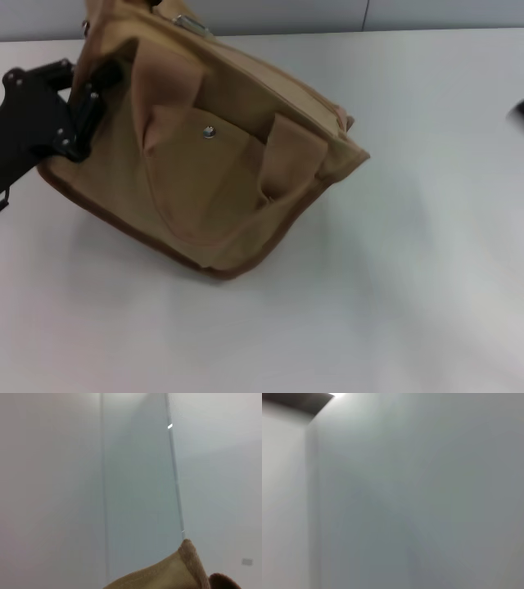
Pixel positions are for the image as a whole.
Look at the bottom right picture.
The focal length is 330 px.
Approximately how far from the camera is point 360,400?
2.579 feet

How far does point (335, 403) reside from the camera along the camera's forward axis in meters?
0.890

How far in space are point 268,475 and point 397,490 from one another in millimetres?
409

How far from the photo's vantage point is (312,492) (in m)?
0.938

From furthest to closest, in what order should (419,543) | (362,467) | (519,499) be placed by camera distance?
(362,467)
(419,543)
(519,499)

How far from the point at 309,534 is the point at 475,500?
0.539 metres

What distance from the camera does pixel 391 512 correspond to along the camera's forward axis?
64.9cm

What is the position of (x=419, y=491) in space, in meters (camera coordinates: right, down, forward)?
(0.046, 0.001, 0.589)

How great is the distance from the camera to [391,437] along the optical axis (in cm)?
67.3

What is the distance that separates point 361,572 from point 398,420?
0.322 meters

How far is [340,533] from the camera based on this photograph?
0.792 metres

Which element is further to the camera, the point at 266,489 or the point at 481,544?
the point at 266,489

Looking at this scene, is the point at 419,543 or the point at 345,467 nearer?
the point at 419,543

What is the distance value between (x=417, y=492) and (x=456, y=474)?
9.7 cm

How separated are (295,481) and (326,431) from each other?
160 mm

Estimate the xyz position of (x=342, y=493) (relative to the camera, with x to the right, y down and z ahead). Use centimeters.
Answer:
(-12.1, 0.5, 80.9)

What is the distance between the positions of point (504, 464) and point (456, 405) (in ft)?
0.464

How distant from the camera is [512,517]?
436 mm

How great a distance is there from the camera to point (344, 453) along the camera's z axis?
82.3cm

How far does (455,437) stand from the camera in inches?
20.90

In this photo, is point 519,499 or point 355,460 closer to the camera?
point 519,499

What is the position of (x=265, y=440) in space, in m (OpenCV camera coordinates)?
(-0.340, -0.138, 0.911)

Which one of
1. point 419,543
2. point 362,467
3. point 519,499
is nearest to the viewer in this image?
point 519,499
